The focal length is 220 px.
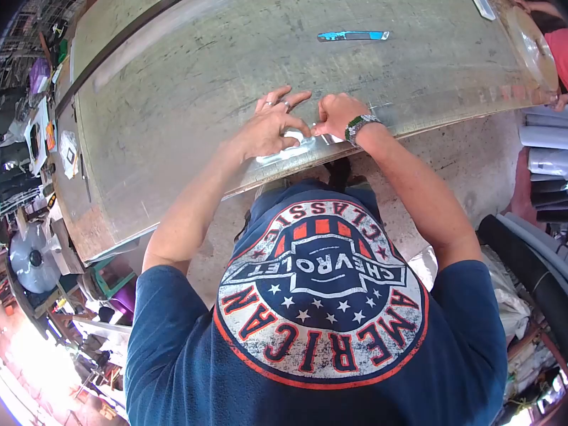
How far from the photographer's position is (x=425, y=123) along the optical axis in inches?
15.19

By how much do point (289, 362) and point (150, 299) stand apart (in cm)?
18.9

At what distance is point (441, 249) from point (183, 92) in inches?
23.07

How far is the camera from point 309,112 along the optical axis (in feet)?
1.32

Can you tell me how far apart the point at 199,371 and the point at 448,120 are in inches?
24.73

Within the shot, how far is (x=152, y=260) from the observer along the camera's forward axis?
0.28 meters

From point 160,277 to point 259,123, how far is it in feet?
0.93

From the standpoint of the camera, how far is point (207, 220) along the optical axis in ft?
1.12

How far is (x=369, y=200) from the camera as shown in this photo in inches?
20.08

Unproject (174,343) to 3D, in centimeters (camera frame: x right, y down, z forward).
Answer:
(-12.0, 14.3, 18.6)

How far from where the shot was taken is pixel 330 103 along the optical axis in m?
0.33

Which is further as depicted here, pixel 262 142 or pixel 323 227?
pixel 262 142

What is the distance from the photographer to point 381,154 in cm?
29.0

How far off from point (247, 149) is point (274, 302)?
0.24 meters

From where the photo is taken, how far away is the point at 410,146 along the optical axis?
1145 millimetres

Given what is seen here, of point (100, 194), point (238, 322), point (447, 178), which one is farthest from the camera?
point (447, 178)

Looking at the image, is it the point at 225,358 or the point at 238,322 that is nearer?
the point at 225,358

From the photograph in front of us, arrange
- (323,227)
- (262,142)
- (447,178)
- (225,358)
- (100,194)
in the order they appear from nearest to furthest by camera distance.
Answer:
(225,358), (323,227), (262,142), (100,194), (447,178)

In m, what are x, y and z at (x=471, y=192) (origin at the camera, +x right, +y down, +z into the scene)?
(1.339, -0.143, 1.122)

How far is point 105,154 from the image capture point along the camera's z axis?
454mm

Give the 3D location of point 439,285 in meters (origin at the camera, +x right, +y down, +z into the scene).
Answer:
(0.210, 0.099, 0.230)

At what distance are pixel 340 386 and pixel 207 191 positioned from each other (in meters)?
0.30
